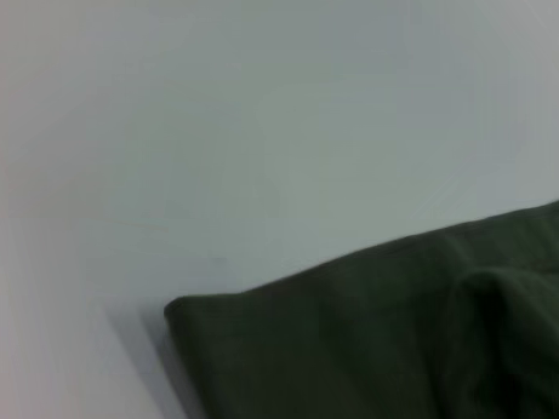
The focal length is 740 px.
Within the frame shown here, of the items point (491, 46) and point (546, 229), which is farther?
point (491, 46)

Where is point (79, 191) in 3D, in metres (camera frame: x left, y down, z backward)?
(0.066, -0.006, -0.239)

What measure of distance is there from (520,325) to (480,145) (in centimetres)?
15.5

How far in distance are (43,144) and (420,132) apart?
0.185 m

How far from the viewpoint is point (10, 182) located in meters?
0.229

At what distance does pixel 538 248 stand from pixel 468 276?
102 millimetres

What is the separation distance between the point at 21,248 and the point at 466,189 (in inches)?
8.15

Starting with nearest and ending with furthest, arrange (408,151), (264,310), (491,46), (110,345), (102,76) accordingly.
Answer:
(110,345) < (264,310) < (102,76) < (408,151) < (491,46)

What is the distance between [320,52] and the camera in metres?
0.363

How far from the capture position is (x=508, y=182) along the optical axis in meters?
0.364

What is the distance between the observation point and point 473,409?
0.793 ft

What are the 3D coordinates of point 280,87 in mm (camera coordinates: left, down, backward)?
(-1, -54, -329)

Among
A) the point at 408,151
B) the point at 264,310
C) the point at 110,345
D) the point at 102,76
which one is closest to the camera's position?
the point at 110,345

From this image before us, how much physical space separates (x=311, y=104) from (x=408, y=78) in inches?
3.04

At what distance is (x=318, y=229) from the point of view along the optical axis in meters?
0.281

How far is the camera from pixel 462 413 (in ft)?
0.792

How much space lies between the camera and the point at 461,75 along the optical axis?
0.413m

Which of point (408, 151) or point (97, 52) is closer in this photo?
point (97, 52)

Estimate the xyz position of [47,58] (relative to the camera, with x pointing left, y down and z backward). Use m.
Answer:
(0.086, -0.057, -0.272)

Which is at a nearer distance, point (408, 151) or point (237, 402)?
point (237, 402)

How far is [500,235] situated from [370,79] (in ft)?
0.325

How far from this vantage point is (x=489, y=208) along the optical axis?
1.123 ft

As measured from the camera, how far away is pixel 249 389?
0.219 metres
